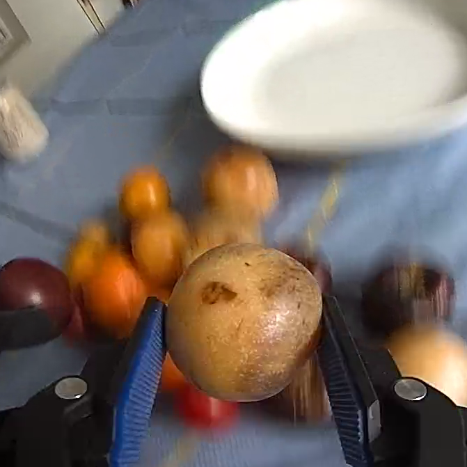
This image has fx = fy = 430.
(1) width of the pale round fruit at (246, 304), in centimeters?
Solution: Approximately 4.0 cm.
(2) Report the depth value at the pale round fruit at (246, 304). I need it in centimeters.
Solution: Maybe 10.7 cm.
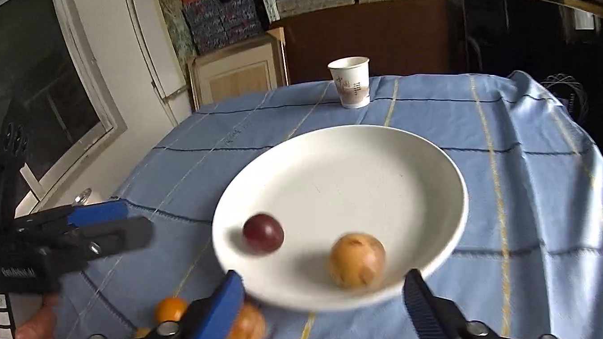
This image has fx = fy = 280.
(3) width of the dark red fruit at (264, 236), in centimeters?
Solution: Approximately 3.5 cm.
(4) Report the depth value at the white oval dish at (328, 183). I need it in centimeters.
Solution: Maybe 32.4 cm.
